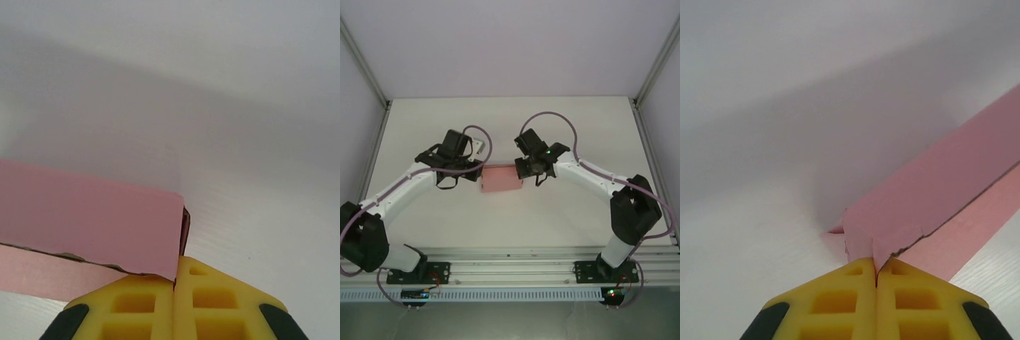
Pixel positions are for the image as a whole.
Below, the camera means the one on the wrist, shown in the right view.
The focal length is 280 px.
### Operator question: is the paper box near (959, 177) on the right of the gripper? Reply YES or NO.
YES

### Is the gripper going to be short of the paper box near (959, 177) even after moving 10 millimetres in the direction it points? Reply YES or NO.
YES

